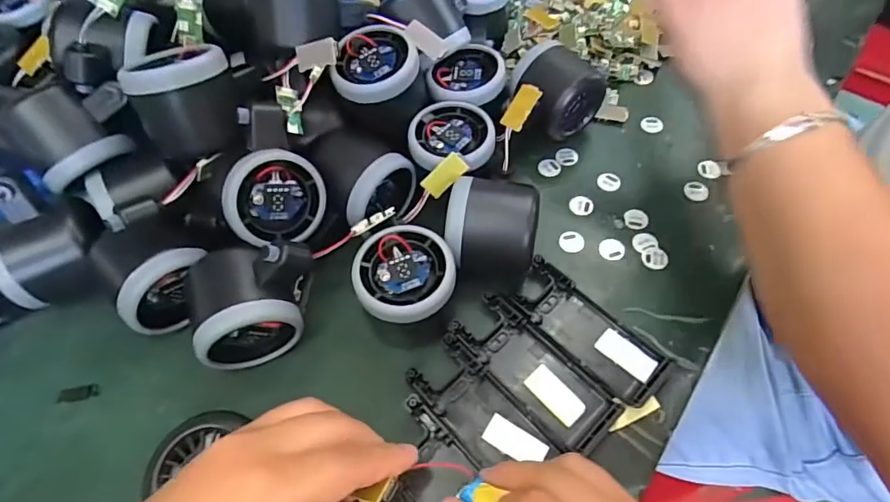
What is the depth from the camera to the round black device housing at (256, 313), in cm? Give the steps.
Opposite edges: (243, 246), (243, 369)
True span across the view ~ 7.2 cm
Apparent span = 369 - 246 = 123 px
Focal length ~ 490 px
Distance = focal length * true span / apparent span = 490 * 7.2 / 123 = 28.7 cm
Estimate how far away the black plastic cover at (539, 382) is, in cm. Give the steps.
Opposite edges: (453, 321), (589, 448)
True span across the view ~ 10.9 cm
Apparent span = sqrt((589 - 453)**2 + (448 - 321)**2) = 186 px
Distance = focal length * true span / apparent span = 490 * 10.9 / 186 = 28.7 cm
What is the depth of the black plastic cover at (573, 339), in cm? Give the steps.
Opposite edges: (522, 283), (656, 391)
True span across the view ~ 10.5 cm
Apparent span = sqrt((656 - 522)**2 + (391 - 283)**2) = 172 px
Distance = focal length * true span / apparent span = 490 * 10.5 / 172 = 29.9 cm
